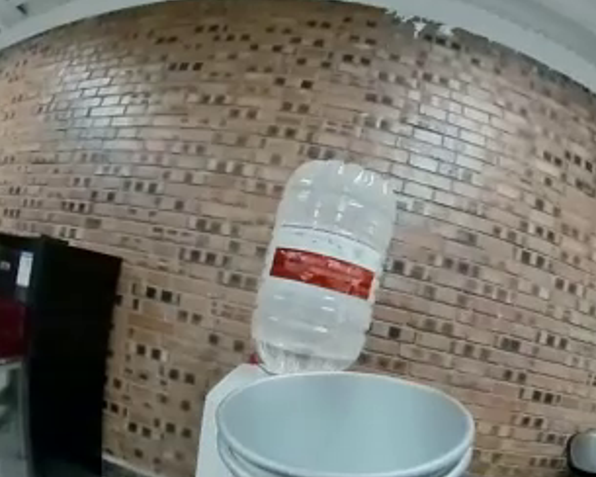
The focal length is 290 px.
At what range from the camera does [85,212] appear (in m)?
1.224

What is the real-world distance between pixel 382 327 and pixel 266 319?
1.951 feet

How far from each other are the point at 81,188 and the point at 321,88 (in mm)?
1121

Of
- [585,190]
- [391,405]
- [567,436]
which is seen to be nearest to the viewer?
[391,405]

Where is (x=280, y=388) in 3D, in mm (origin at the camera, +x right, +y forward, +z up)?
(-6, 86, -47)

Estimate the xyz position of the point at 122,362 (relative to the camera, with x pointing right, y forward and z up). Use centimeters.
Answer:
(-74.4, 106.0, -46.9)

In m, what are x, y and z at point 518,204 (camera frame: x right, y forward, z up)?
(0.856, 1.017, 0.183)

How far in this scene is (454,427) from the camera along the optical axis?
6.0 cm

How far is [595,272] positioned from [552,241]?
27.4cm

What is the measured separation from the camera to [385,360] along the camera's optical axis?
3.114ft

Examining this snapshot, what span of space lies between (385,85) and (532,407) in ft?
4.735

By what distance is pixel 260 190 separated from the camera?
113.2 cm

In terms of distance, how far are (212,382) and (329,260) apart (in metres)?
0.798

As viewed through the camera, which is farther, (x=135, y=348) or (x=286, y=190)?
(x=135, y=348)

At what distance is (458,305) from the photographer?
3.152ft

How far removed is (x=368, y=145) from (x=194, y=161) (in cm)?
67.1

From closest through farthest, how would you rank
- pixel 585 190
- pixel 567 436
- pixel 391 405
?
pixel 391 405
pixel 567 436
pixel 585 190

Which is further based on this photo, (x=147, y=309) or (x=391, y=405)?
(x=147, y=309)

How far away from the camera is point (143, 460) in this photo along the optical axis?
37.65 inches

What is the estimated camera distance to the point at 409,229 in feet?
3.412

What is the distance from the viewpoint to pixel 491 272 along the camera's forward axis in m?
0.973

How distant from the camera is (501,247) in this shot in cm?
98.9
